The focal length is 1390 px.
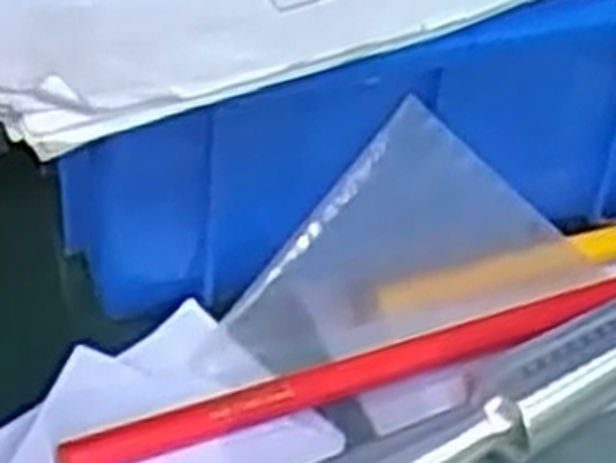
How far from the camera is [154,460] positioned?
31.5 cm

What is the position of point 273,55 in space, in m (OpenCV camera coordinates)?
(-0.007, -0.036, 0.287)

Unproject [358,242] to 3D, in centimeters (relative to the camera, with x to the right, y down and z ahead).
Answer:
(1.2, 0.3, 33.4)

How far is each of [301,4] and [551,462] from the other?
0.406ft

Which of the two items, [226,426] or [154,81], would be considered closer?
[154,81]

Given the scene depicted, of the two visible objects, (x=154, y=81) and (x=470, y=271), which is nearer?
(x=154, y=81)

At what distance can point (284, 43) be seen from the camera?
0.953 ft

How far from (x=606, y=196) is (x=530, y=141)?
0.038m

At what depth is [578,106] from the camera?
0.339 metres

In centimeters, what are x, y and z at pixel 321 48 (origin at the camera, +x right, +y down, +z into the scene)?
(0.3, -3.8, 28.9)

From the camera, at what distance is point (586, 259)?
0.367 meters

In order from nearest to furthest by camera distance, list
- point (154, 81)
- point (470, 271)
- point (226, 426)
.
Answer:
point (154, 81) < point (226, 426) < point (470, 271)

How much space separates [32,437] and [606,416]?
0.135 meters

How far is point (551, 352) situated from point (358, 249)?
5.2 cm

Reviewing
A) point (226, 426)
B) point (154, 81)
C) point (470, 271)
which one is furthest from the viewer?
point (470, 271)

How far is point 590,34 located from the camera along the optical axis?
317mm

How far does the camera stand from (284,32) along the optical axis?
29.2 centimetres

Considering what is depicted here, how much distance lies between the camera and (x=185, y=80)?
27.5 centimetres

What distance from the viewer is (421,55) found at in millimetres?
300

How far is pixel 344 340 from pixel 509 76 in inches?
3.12

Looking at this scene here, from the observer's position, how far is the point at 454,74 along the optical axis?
311 mm

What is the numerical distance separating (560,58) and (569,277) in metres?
0.071

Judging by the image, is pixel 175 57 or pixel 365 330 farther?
pixel 365 330
